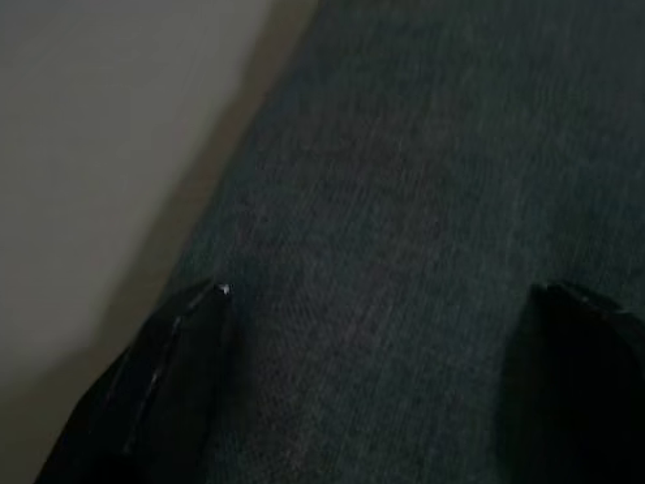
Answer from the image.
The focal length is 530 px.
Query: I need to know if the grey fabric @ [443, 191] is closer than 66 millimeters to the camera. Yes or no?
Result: No.
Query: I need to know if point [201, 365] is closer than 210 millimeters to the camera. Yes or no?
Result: Yes.
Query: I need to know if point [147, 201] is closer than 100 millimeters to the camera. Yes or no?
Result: No.
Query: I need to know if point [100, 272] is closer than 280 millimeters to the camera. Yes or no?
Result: Yes.
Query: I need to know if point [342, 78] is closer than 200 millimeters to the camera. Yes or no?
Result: Yes.
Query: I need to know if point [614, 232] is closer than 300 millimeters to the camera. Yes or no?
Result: Yes.
